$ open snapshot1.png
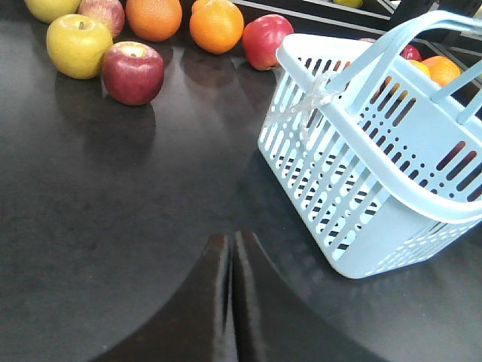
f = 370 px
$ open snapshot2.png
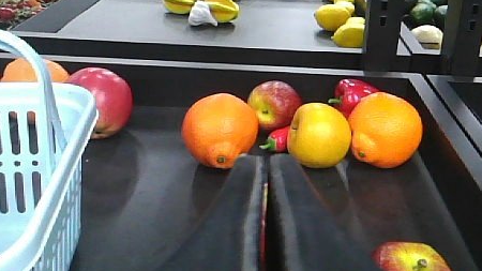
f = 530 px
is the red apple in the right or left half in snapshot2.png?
Right.
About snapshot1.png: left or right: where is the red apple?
Left.
